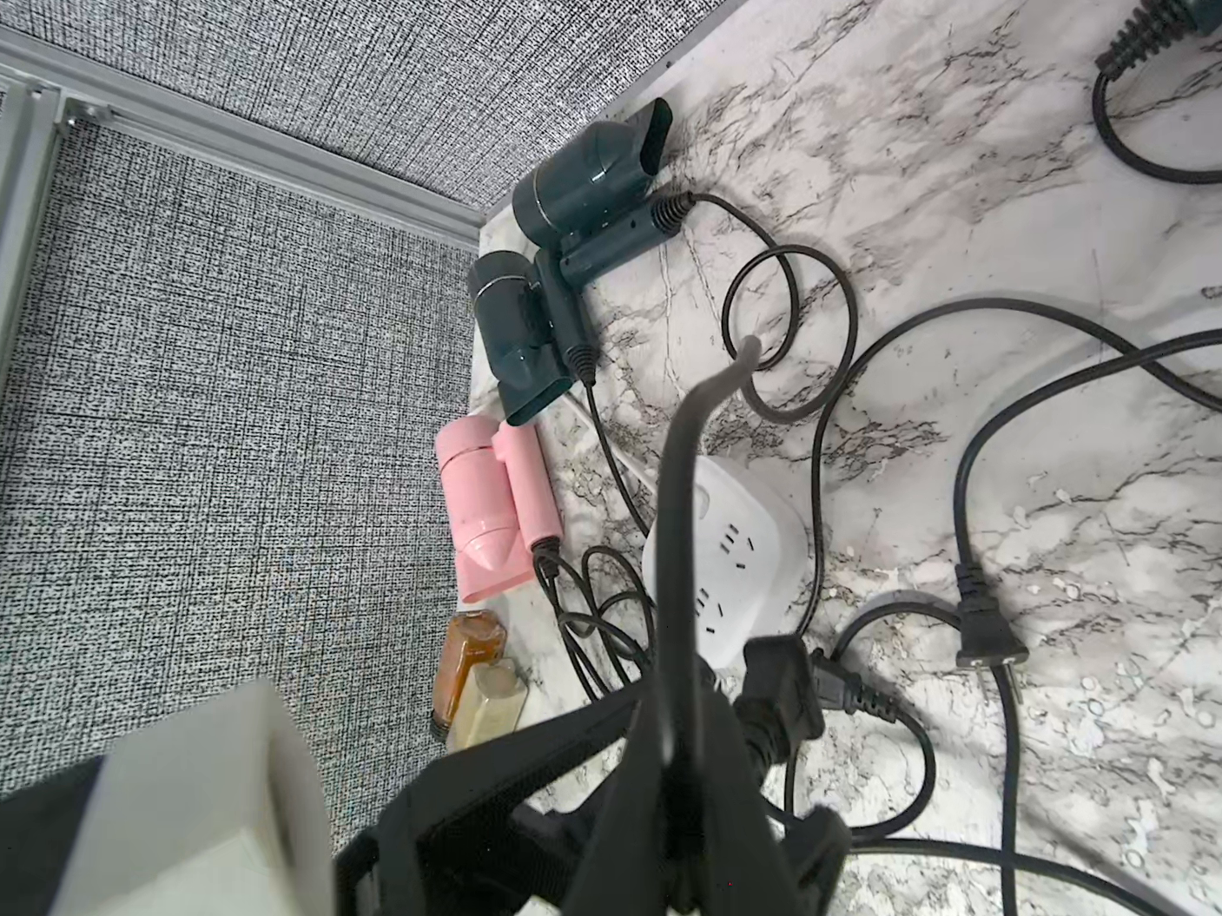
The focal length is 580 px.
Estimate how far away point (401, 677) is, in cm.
67.0
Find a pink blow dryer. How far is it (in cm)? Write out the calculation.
Pixel: (496, 485)
Opposite edges: (487, 418), (513, 586)
Span in the image = sqrt((513 - 487)^2 + (586 - 418)^2) = 170 px
Actual span: about 15.7 cm
Depth = focal length * actual span / span in the image = 580 * 15.7 / 170 = 53.6 cm
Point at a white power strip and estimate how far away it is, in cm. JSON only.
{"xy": [750, 532], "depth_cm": 33.3}
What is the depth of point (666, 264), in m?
0.47
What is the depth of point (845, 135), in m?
0.36
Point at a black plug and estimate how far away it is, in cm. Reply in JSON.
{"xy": [994, 648], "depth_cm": 24.5}
